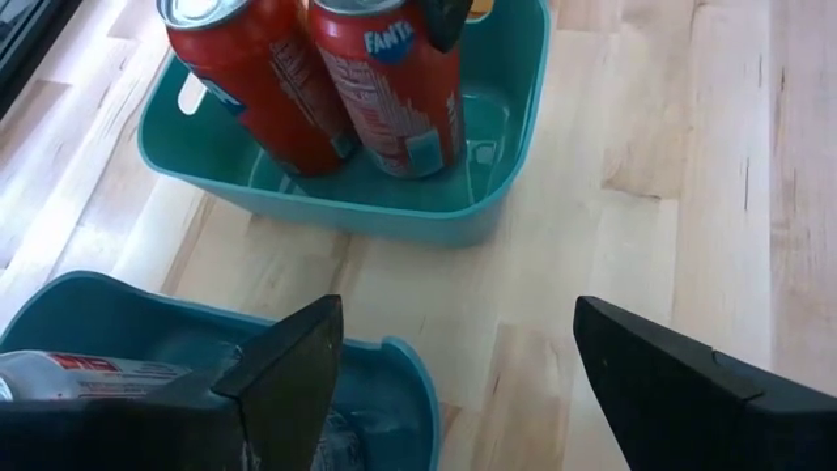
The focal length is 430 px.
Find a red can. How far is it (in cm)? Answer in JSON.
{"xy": [396, 77], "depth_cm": 18.1}
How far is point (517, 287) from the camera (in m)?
0.242
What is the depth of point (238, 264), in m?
0.274
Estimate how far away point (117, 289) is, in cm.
21.0
